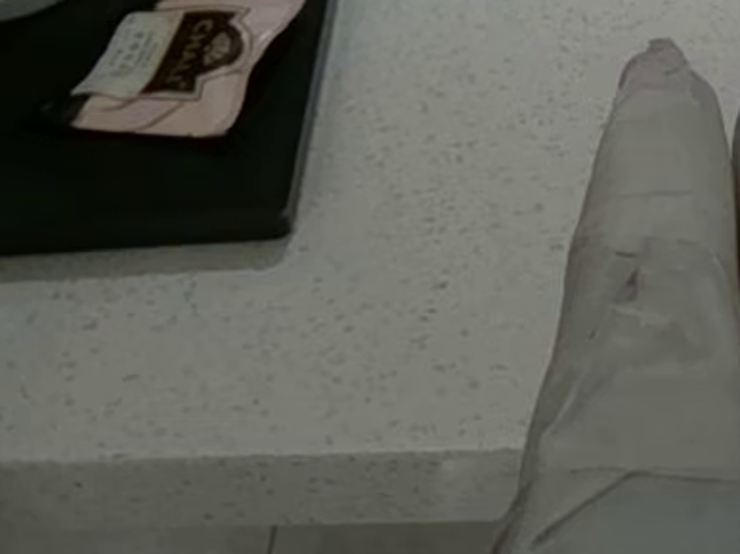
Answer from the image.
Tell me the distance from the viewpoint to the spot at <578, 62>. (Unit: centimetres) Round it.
roughly 48 centimetres
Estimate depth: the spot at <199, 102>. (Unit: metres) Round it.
roughly 0.49 metres
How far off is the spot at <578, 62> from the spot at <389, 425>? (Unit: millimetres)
roughly 182 millimetres
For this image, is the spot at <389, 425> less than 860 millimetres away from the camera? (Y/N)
Y
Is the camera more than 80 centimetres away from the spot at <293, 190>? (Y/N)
N
